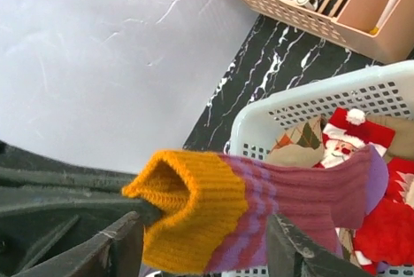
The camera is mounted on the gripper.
how far is the maroon-purple knitted sock at (307, 194) in front of gripper along the direction its pointing
Round it.
=> Approx. 2 in.
Tell me the sideways offset of the maroon-purple knitted sock at (307, 194) relative to the end effector. Round it.
=> 2 in right.
